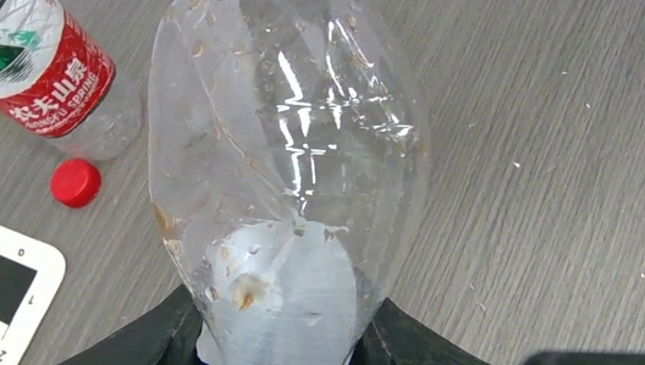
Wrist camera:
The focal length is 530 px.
Pixel x=282, y=181 vs pixel x=450, y=130: is the first one farther from the camera? (Y/N) -> N.
pixel x=419, y=308 further from lens than pixel x=349, y=94
(Y/N) -> Y.
Find the distance between the blue-labelled bottle at x=290, y=138 and the camera. Tell me briefly. -> About 83 millimetres from the camera.
What's the camera's distance to pixel x=495, y=128? Tell me briefly. -> Roughly 295 millimetres.
